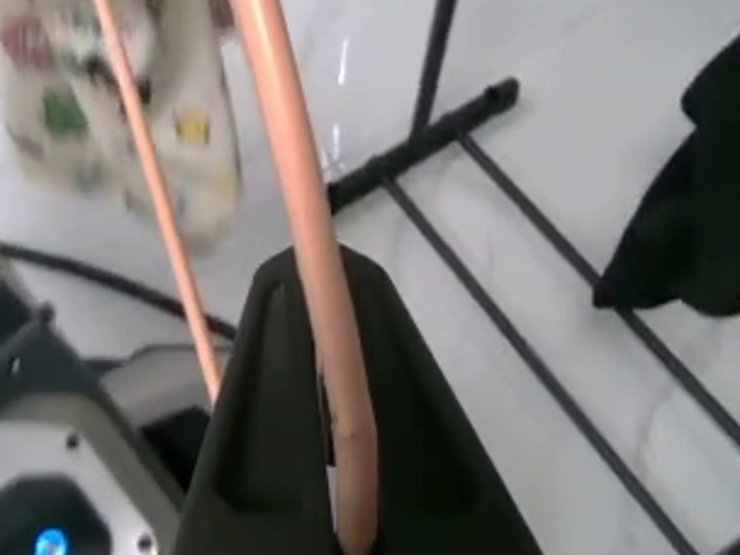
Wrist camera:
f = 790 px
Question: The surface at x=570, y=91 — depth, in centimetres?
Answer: about 135 centimetres

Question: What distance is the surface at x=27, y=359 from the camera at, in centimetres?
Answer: about 39 centimetres

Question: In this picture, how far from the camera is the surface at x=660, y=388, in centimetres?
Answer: about 117 centimetres

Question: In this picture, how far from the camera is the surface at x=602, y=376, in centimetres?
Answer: about 117 centimetres

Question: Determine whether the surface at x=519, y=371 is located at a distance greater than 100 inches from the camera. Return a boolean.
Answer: false

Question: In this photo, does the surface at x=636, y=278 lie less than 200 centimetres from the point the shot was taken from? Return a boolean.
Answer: true

